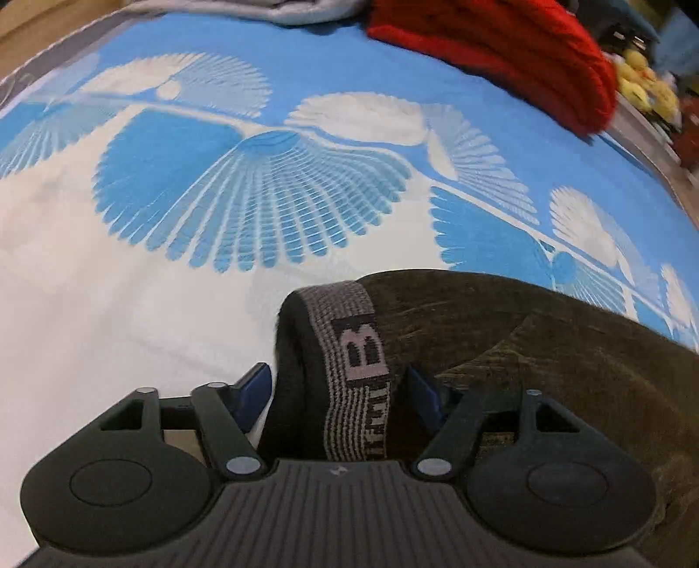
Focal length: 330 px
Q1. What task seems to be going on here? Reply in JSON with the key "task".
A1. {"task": "handling a dark piece of clothing on a bed, perhaps to pick it up or fold it"}

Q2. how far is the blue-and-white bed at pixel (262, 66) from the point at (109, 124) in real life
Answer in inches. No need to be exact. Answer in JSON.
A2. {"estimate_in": 9}

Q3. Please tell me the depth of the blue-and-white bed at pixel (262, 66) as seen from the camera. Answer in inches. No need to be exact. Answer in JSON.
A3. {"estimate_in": 14}

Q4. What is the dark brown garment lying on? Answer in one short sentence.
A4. The dark brown garment is lying on a blue and white patterned sheet.

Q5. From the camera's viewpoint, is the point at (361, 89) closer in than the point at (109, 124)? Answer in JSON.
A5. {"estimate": false}

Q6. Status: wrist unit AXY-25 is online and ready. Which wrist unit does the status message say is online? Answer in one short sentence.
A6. The wrist unit that is online is AXY-25.

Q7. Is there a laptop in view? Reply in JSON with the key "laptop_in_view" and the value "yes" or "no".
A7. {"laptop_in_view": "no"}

